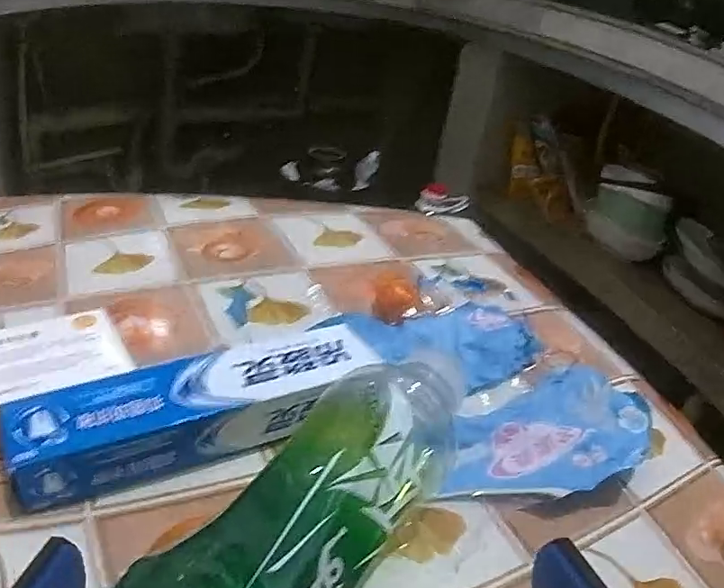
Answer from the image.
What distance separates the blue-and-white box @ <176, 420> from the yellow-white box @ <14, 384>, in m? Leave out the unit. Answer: 0.091
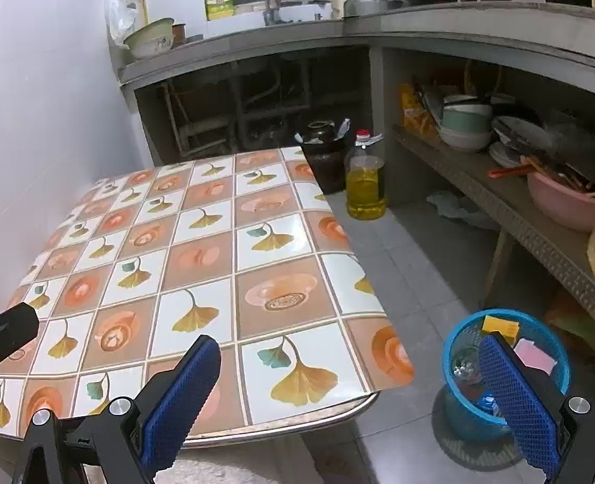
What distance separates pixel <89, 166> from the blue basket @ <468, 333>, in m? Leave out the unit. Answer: 1.091
